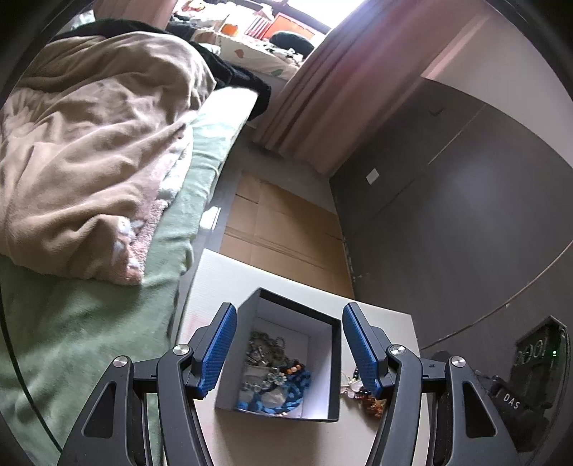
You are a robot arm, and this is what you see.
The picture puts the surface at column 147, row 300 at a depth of 19.1 centimeters.
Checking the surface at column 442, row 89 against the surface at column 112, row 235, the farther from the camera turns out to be the surface at column 442, row 89.
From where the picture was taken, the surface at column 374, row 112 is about 118.3 centimeters away.
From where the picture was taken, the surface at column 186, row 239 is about 27.2 centimeters away.
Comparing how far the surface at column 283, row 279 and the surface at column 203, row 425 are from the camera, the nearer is the surface at column 203, row 425.
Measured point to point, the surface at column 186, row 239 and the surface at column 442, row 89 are 153.0 centimeters apart.
